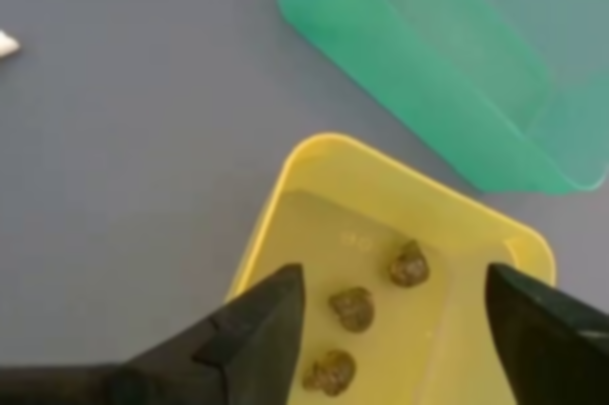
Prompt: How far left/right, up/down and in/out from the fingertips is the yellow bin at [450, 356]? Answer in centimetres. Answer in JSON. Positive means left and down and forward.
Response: {"left_cm": -3.7, "down_cm": 8.6, "forward_cm": 8.1}

